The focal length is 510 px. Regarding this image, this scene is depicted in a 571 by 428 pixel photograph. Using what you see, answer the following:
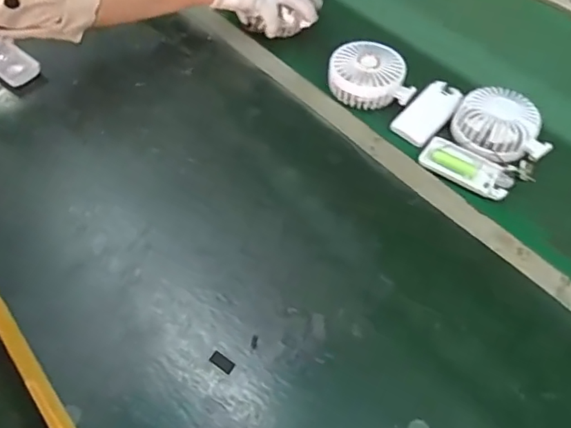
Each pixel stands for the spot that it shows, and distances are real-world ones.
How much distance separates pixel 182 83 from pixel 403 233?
33.5cm

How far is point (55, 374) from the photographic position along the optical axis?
1.406 feet

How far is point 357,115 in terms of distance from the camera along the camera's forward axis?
0.618 meters

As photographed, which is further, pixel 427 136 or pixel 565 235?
pixel 427 136

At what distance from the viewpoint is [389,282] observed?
471mm

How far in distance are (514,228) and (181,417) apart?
37.2cm

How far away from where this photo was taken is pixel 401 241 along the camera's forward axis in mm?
494

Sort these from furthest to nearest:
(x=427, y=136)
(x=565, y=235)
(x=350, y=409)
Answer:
1. (x=427, y=136)
2. (x=565, y=235)
3. (x=350, y=409)

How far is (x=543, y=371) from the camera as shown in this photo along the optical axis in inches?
17.27

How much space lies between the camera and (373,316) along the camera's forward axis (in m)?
0.457

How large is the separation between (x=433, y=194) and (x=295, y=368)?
23.8cm

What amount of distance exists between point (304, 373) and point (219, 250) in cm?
14.5

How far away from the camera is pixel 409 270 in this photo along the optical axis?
475 millimetres

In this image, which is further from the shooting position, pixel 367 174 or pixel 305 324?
pixel 367 174

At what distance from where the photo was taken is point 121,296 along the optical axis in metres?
0.468

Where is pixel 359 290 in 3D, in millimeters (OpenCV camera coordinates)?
(67, 71, 469)

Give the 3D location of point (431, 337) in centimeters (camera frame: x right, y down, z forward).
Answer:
(12.6, 10.7, 44.7)

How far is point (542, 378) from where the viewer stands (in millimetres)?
435

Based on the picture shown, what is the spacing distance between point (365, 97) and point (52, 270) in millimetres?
398

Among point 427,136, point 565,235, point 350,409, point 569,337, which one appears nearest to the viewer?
point 350,409

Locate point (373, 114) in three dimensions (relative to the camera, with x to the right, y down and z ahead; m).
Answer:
(0.107, -0.121, 0.620)

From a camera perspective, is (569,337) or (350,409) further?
(569,337)

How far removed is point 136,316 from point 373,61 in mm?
400
